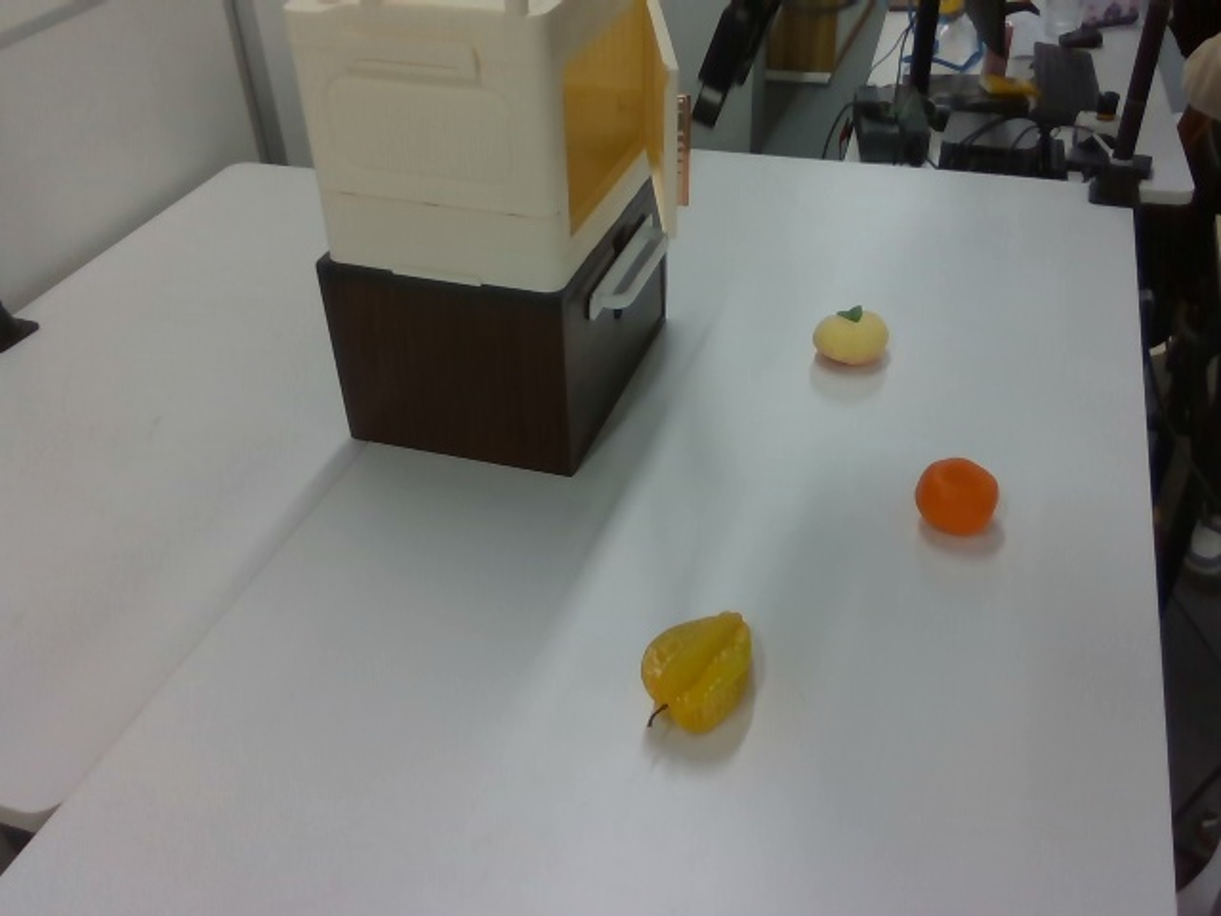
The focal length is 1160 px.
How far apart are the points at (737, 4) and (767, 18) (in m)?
0.033
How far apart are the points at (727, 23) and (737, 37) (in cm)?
1.3
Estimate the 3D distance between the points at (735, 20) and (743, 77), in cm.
14.5
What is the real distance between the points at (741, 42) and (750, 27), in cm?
1.4
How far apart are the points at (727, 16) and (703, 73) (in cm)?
4.8
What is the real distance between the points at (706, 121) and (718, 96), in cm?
2.5
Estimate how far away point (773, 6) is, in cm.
95.3
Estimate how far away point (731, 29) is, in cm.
89.9
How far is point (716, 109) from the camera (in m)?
0.965
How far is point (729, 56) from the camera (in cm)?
91.0
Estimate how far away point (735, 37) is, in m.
0.901
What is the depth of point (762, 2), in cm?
91.4
